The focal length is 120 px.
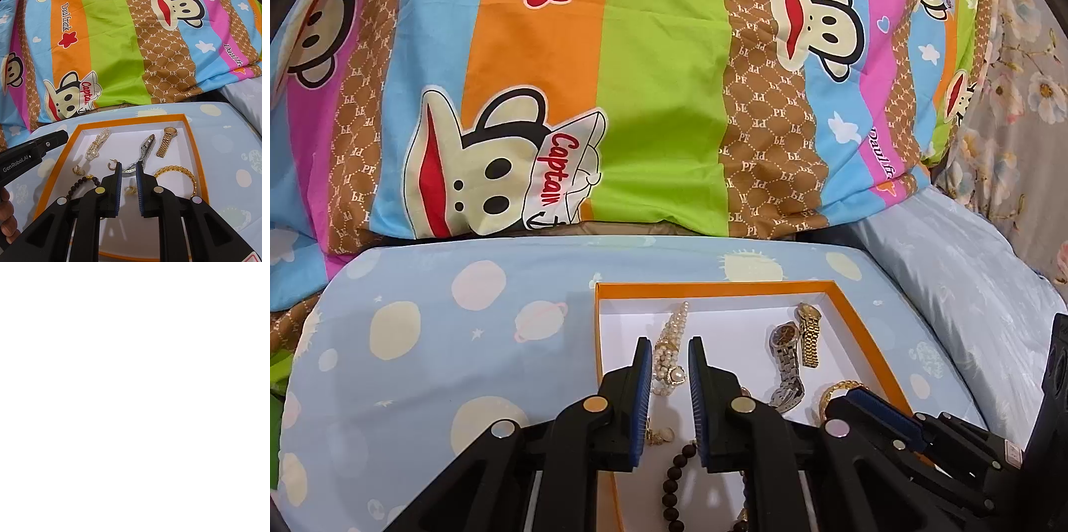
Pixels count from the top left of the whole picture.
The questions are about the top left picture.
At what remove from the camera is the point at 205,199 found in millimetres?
96

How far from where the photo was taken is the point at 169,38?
284mm

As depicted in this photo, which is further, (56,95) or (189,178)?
(56,95)

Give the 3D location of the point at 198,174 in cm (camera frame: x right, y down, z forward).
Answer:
(8.1, 5.1, 12.6)

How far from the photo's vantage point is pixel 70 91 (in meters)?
0.338

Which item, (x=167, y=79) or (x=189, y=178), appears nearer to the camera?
(x=189, y=178)

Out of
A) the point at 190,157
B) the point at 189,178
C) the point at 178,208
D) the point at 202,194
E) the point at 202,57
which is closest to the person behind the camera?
the point at 178,208

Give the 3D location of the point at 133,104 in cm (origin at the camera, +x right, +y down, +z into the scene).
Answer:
(0.7, -7.0, 32.1)

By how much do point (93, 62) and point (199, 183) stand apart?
1.222ft

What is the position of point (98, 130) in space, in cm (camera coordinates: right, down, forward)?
(-6.5, -0.1, 24.3)

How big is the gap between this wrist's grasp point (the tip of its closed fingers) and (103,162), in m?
0.080

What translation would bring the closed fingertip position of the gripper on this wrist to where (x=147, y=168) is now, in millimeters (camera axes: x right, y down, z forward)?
(24, 11, 42)

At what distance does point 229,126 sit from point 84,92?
0.388 metres

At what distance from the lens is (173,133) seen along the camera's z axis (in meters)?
0.199

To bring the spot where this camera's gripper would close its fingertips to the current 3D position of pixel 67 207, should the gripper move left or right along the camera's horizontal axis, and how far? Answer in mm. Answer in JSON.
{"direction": "left", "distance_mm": 36}

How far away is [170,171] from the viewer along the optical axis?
6.20 inches

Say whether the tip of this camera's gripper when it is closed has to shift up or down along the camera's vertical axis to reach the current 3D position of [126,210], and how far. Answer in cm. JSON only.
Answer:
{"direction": "down", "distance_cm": 5.5}

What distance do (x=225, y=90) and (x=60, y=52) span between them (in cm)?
49.6

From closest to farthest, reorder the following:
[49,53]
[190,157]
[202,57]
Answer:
[190,157] < [202,57] < [49,53]

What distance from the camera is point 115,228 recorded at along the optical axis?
113 mm

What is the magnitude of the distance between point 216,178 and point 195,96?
0.239 meters

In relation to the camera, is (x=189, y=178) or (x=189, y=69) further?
(x=189, y=69)

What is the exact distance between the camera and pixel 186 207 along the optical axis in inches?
2.44

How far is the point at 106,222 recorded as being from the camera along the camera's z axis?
0.393 ft

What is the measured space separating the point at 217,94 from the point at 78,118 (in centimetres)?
38.9

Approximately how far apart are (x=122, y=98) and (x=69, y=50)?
24.1cm

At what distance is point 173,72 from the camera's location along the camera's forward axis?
277 millimetres
